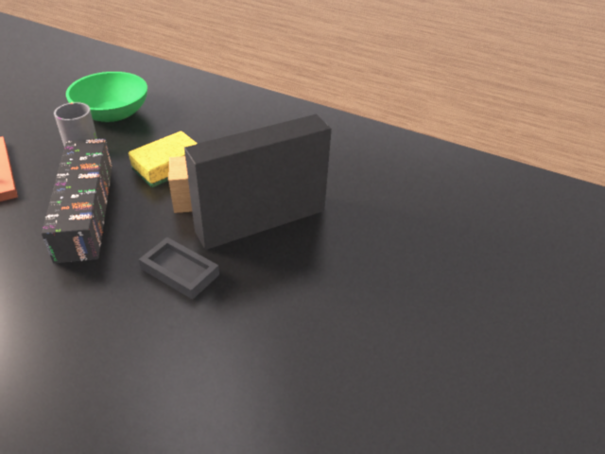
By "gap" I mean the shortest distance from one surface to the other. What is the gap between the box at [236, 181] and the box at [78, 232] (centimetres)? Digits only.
11.7
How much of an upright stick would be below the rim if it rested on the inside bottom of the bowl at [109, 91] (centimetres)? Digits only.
3.8
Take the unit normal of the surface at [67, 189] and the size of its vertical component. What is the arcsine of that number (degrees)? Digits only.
90
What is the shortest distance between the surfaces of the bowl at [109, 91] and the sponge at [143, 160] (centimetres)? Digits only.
9.6
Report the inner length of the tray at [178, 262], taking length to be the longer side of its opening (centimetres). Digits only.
6.8
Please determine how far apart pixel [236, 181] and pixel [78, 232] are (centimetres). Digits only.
19.1
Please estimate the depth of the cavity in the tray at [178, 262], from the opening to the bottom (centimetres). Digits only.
0.9
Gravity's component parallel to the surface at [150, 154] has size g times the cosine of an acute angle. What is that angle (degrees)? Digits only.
90
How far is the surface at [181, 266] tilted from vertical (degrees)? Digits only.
90
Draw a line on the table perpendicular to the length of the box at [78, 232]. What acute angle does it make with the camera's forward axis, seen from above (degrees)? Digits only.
80
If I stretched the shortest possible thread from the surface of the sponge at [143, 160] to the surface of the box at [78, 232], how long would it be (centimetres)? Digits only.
2.9
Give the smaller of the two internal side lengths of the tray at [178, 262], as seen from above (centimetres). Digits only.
3.3
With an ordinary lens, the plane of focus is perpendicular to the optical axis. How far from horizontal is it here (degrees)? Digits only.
48
